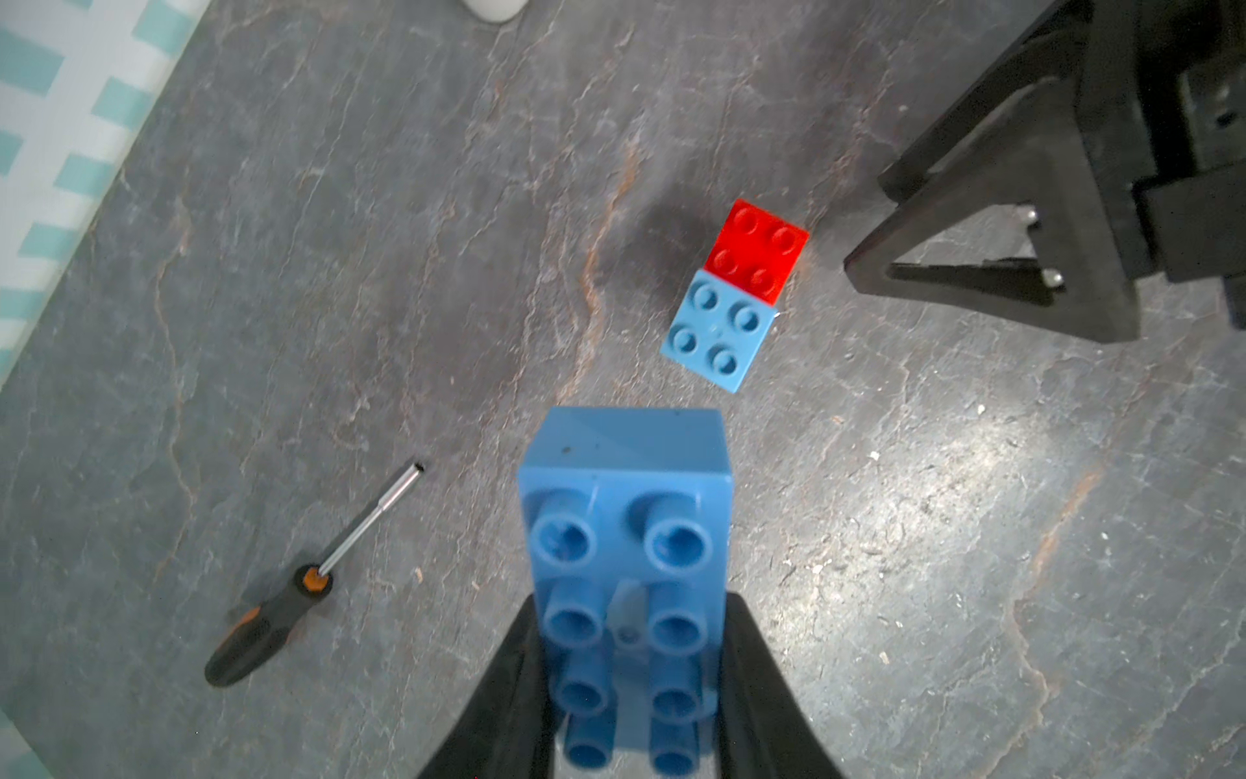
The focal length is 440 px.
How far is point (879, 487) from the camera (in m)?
0.223
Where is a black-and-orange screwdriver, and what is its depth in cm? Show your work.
Location: (270, 628)
Edge pixels: (214, 687), (408, 464)
Apparent size = sqrt((408 - 214)^2 + (687 - 464)^2) = 296 px
True size: about 18.3 cm
Distance = focal length * true size / apparent size = 440 * 18.3 / 296 = 27.2 cm
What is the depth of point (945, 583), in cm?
22.0
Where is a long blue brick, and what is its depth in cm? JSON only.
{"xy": [624, 511], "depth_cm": 6.5}
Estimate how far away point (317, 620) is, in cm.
29.6
